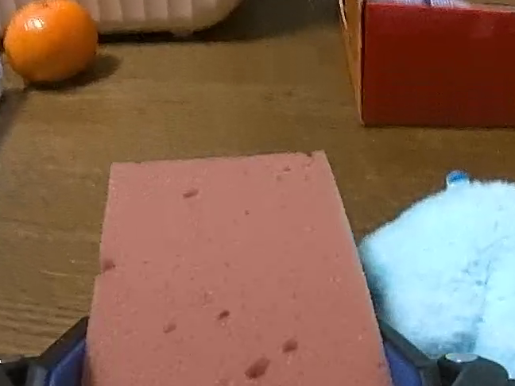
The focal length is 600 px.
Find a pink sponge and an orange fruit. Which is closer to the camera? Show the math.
Pink sponge: at (237, 357), depth: about 12.7 cm
Orange fruit: at (51, 35), depth: about 36.6 cm
Depths: 12.7 < 36.6
Answer: pink sponge
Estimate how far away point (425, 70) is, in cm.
29.1
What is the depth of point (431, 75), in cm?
29.2
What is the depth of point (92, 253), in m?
0.241
